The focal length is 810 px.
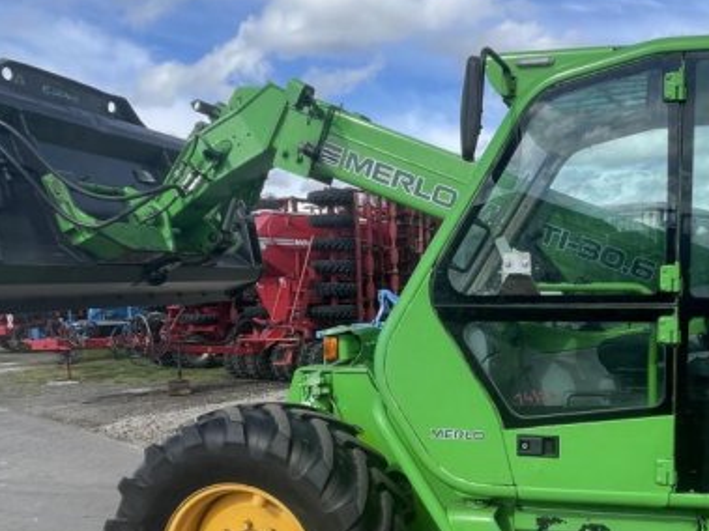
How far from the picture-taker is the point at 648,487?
272cm

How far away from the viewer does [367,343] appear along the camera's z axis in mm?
3890

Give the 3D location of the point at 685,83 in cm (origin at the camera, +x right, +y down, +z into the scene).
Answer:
(115, -64, 274)

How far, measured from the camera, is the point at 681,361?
2.69 meters

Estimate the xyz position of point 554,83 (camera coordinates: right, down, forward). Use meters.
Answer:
(0.73, -0.67, 2.96)

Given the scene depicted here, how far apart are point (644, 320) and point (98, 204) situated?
11.1ft

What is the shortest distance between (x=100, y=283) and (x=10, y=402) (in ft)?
27.5

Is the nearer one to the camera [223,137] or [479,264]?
[479,264]

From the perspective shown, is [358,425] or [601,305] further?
[358,425]

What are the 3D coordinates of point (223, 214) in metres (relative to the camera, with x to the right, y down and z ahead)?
(-0.72, -0.28, 4.86)

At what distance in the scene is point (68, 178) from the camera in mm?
5097

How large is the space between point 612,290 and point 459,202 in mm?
669

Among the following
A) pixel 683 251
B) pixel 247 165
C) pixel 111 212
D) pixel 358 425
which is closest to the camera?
pixel 683 251

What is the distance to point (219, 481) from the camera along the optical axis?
3174 millimetres

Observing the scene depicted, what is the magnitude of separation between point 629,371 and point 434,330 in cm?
75

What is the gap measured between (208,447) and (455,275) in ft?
3.77

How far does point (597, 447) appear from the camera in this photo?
2800 mm

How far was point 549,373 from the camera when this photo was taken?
303 centimetres

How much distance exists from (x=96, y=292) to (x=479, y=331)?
2712 millimetres

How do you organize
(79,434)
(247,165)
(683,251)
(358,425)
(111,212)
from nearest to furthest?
(683,251) → (358,425) → (247,165) → (111,212) → (79,434)

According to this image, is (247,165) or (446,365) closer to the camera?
(446,365)

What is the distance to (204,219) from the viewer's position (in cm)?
481

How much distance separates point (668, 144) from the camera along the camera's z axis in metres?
2.78
